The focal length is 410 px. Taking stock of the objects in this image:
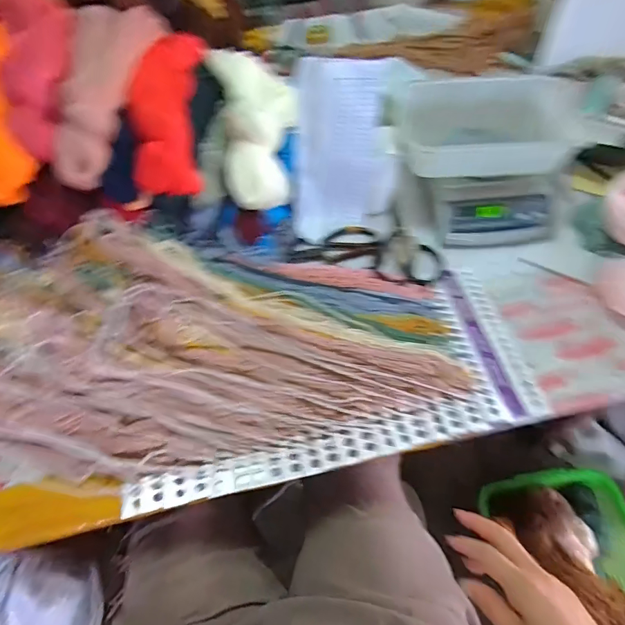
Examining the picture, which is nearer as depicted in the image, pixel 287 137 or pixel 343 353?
pixel 343 353

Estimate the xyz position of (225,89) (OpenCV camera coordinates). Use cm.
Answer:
(-13.2, -34.0, 62.0)

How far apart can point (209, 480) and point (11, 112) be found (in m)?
0.498

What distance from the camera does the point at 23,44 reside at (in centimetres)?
52.9

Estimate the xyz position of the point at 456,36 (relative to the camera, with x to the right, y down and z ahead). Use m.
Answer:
(0.366, -0.702, 1.034)

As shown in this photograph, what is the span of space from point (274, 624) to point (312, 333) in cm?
33.9

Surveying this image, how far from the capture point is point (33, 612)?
786 mm

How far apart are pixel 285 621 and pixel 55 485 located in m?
0.312

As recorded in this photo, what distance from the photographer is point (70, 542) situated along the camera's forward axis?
844 millimetres

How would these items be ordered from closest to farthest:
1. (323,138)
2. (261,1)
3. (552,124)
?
1. (323,138)
2. (552,124)
3. (261,1)

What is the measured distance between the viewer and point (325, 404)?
0.504 metres

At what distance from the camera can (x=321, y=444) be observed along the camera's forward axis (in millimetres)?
488

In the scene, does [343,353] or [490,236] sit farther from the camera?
[490,236]

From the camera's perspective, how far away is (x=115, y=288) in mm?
560

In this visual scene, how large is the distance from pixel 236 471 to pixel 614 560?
874mm

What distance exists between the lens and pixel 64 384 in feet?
1.696

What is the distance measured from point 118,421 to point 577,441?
1001 mm

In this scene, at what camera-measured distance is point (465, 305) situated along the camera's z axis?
23.34 inches

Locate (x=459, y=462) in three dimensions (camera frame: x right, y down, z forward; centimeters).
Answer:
(45.6, 46.4, 126.2)

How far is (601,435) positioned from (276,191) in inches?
36.54

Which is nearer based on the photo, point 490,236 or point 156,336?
point 156,336

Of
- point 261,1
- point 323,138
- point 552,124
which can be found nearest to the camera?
point 323,138

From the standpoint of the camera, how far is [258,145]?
57.9 centimetres
